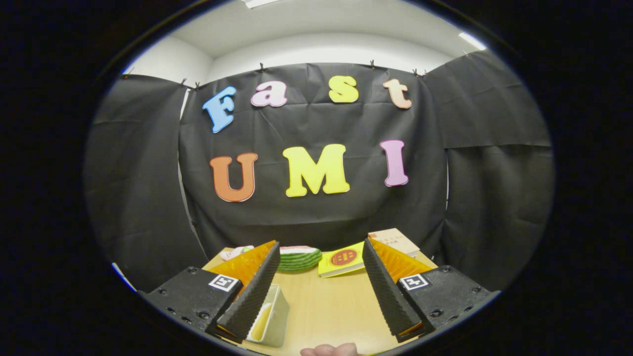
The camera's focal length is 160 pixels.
Operator: Could you check if the yellow booklet @ <341, 259> is closer to the camera than 41 cm?
Robot: nope
Operator: Which one's nearer, the tan book @ <395, 240> or pixel <413, 79>?
Robot: It looks like the tan book @ <395, 240> is nearer.
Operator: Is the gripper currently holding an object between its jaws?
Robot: No, the gripper's jaws are open and hold nothing.
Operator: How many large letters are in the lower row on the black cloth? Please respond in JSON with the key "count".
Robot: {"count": 3}
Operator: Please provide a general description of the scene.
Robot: A wide-angle view shows a two-jawed gripper over a light wooden table that bears several items, including a yellow booklet, a green striped object and a pale container. Behind the table hangs a black cloth decorated with large, colourful letters. The room's white walls and ceiling are visible above the cloth.
